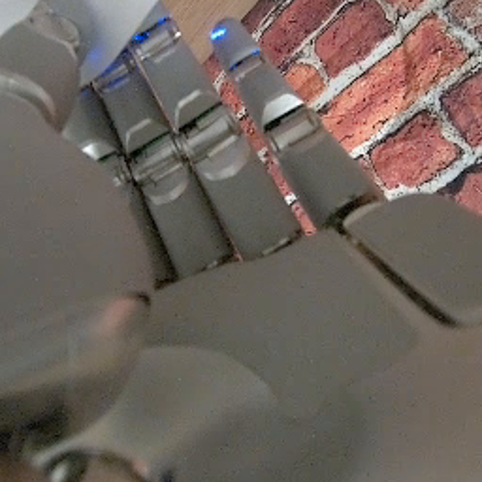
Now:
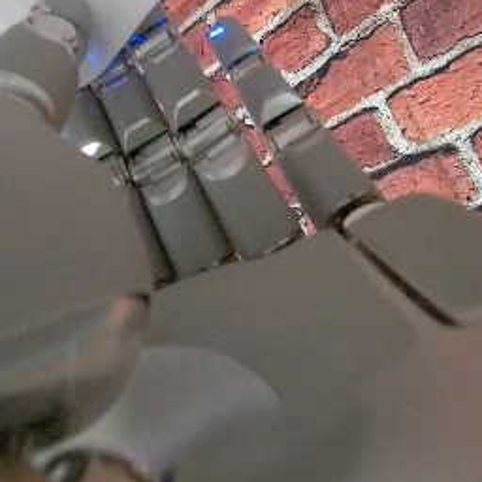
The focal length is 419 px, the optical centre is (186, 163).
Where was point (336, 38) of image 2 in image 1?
[469, 149]
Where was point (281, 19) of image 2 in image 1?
[392, 128]
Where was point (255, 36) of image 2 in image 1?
[361, 146]
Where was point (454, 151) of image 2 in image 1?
out of view
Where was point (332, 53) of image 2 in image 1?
[465, 165]
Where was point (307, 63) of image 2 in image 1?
[433, 176]
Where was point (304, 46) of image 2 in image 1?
[425, 157]
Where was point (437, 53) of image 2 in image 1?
out of view
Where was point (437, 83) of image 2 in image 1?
out of view
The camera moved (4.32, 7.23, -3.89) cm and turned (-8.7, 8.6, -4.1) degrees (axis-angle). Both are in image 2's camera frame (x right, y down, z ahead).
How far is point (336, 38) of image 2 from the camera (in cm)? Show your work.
Match in image 1: (469, 149)
Lens distortion: small, but non-square pixels can throw off triangulation
Depth ~ 48.7 cm
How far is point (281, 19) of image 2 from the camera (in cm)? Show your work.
Match in image 1: (392, 128)
Lens distortion: small, but non-square pixels can throw off triangulation
Depth ~ 52.7 cm
